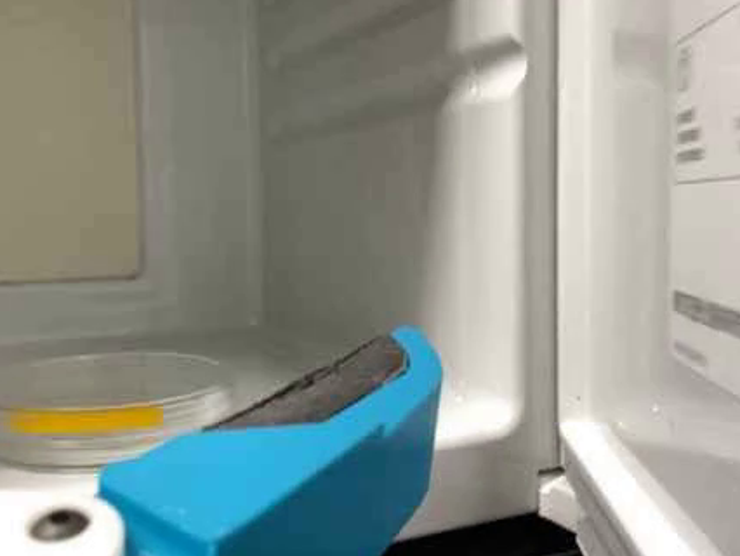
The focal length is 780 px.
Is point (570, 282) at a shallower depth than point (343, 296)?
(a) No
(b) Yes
b

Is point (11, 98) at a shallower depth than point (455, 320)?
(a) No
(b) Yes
a

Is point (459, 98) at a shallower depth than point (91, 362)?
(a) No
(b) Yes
b

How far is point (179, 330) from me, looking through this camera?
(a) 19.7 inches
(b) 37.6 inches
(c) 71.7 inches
a

